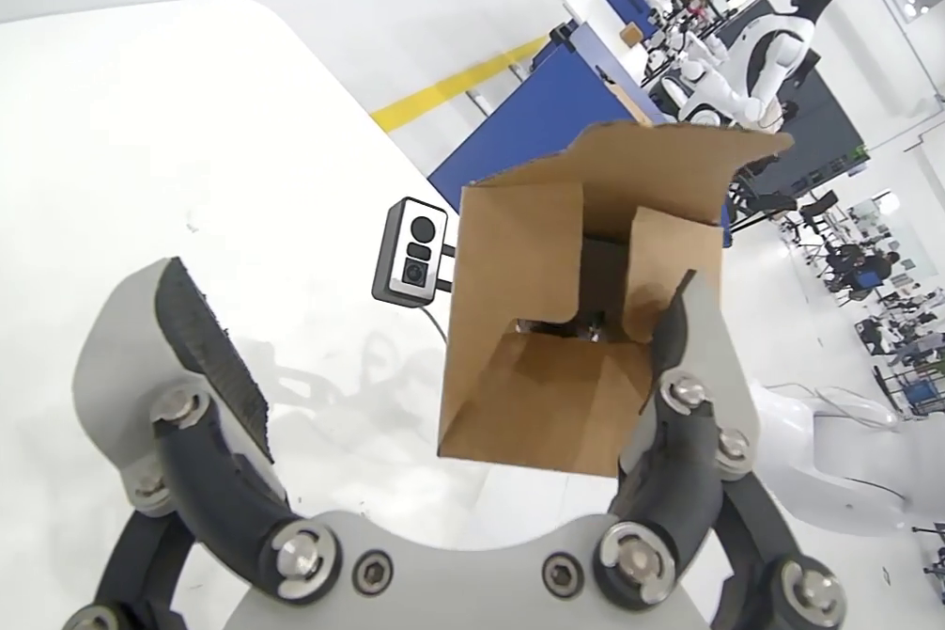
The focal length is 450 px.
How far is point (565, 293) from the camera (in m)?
0.127
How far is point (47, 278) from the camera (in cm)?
29.2
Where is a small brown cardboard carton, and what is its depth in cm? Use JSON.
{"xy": [599, 228], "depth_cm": 15.2}
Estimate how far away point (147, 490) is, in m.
0.073
